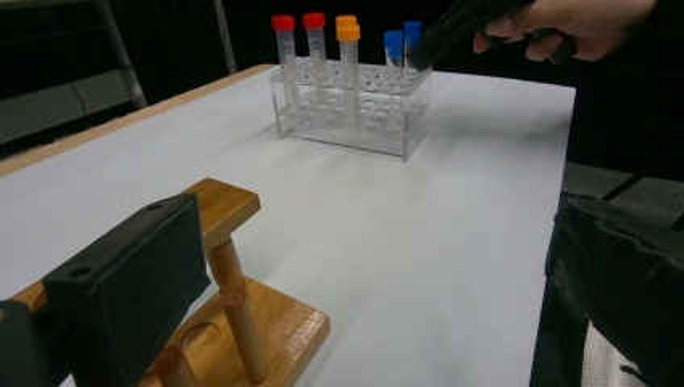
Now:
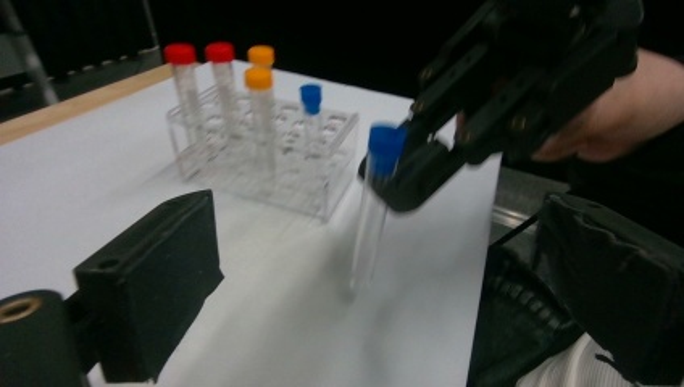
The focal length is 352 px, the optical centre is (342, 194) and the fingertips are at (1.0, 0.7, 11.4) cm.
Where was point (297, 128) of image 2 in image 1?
[379, 79]
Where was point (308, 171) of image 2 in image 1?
[390, 112]
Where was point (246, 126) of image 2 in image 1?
[334, 80]
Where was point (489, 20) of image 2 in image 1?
out of view
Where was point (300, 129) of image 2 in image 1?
[382, 79]
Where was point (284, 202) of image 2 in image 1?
[368, 144]
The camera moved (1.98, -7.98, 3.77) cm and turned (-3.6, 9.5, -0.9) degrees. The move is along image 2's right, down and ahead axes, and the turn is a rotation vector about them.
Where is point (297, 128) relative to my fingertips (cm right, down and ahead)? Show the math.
Match in image 1: (379, 79)
Lens distortion: small
Without the rotation = (379, 79) rotated by (3.6, -9.5, 0.9) degrees = (323, 55)
Shift in y = 55 − 128 = -73 px
Pixels from centre = 55 − 194 = -139 px
Depth = (focal length × move down − pixels from centre × move ahead) / shift = (352 × (-7.98) − (-139) × 3.77) / (-73) = (-2808.96 − (-524.03)) / (-73) = -2284.93 / (-73) = 31.3 cm
Right of the camera = (x − centre x) × depth / focal length = (297 − 342) × 31.3 / 352 = -4.0 cm
Down from the camera = (y − centre y) × depth / focal length = (128 − 194) × 31.3 / 352 = -5.9 cm
Offset = (right, down, depth) − fingertips = (-4.0, -5.9, 31.3) − (1.0, 0.7, 11.4) = (-5.0, -6.6, 19.9) cm
Would the fingertips close on that exact spot? no
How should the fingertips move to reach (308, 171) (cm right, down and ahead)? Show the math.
Match in image 1: (390, 112)
Lens distortion: small
Without the rotation = (390, 112) rotated by (3.6, -9.5, 0.9) degrees = (333, 89)
Shift in y = 89 − 171 = -82 px
Pixels from centre = 89 − 194 = -105 px
Depth = (focal length × move down − pixels from centre × move ahead) / shift = (352 × (-7.98) − (-105) × 3.77) / (-82) = (-2808.96 − (-395.85)) / (-82) = -2413.11 / (-82) = 29.4 cm
Right of the camera = (x − centre x) × depth / focal length = (308 − 342) × 29.4 / 352 = -2.8 cm
Down from the camera = (y − centre y) × depth / focal length = (171 − 194) × 29.4 / 352 = -1.9 cm
Offset = (right, down, depth) − fingertips = (-2.8, -1.9, 29.4) − (1.0, 0.7, 11.4) = (-3.8, -2.6, 18.0) cm
Would the fingertips close on that exact spot? no
